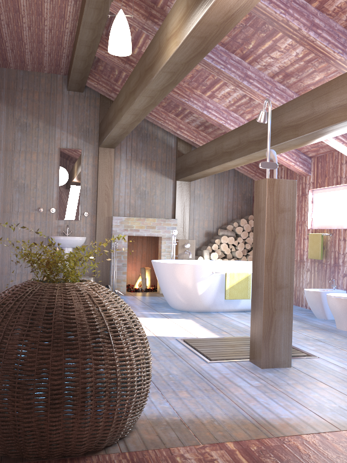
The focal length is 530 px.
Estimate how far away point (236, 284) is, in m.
6.97
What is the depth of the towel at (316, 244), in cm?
748.5
